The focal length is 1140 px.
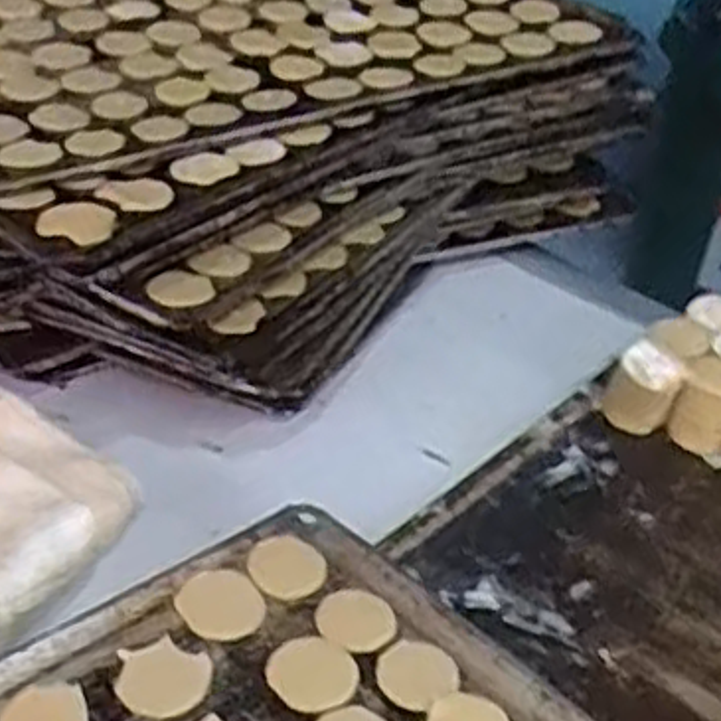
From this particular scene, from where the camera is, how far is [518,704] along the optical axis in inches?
16.16

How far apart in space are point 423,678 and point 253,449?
0.200 metres

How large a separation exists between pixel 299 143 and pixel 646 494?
0.251 metres

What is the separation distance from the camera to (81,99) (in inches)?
23.65

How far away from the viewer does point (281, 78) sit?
66.2 centimetres

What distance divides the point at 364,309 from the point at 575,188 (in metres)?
0.222

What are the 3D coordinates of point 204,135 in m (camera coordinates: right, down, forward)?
(-0.079, -0.113, 0.580)

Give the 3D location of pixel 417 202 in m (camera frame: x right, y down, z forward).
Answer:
(0.033, -0.091, 0.671)

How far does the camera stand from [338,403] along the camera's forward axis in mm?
627

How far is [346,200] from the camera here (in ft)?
2.078

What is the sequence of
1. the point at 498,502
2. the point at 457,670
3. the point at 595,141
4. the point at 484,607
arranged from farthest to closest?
the point at 595,141 > the point at 498,502 > the point at 484,607 > the point at 457,670

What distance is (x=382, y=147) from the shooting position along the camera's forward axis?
2.080ft

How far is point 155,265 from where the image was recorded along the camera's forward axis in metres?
0.528

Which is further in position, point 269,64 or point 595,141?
point 595,141

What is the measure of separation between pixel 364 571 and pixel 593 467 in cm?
18.1

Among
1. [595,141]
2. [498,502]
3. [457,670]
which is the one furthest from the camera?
[595,141]

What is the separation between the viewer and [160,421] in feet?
1.935

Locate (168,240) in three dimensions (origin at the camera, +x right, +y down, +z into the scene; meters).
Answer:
(-0.086, -0.054, 0.516)

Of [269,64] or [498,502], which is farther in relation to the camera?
[269,64]

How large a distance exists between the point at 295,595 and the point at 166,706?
7.4 centimetres

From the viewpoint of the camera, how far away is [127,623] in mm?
430

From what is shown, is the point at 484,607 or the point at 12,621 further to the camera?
the point at 484,607

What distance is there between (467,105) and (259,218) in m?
0.156
